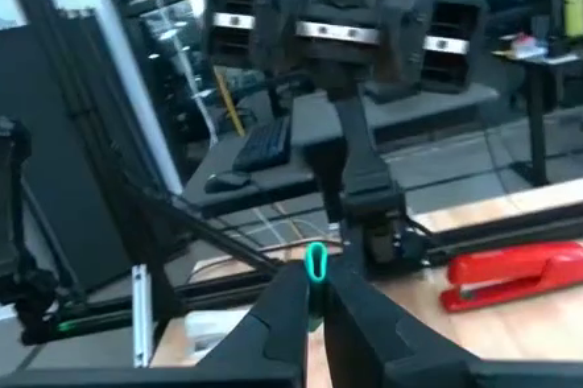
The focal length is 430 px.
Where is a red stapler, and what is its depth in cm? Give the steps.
Location: (499, 276)
Edges: (511, 247), (520, 299)
Apparent size = √((520 − 511)² + (299 − 247)²) = 53 px
Physical size ≈ 6.3 cm
Distance from the camera = focal length × physical size ÷ apparent size = 430 × 6.3 ÷ 53 = 51.1 cm
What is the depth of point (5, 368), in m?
2.091
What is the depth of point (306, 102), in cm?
130.1
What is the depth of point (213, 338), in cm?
57.7
